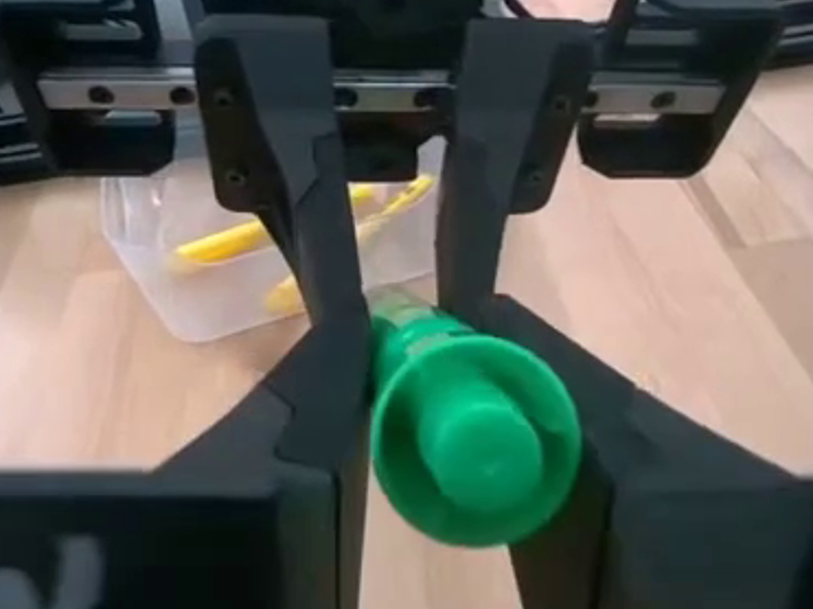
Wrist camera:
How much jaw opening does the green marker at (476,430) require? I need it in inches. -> 0.8
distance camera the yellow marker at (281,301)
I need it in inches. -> 16.4
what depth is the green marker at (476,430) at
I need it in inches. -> 2.5
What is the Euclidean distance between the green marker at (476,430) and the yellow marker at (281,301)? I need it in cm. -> 35.8
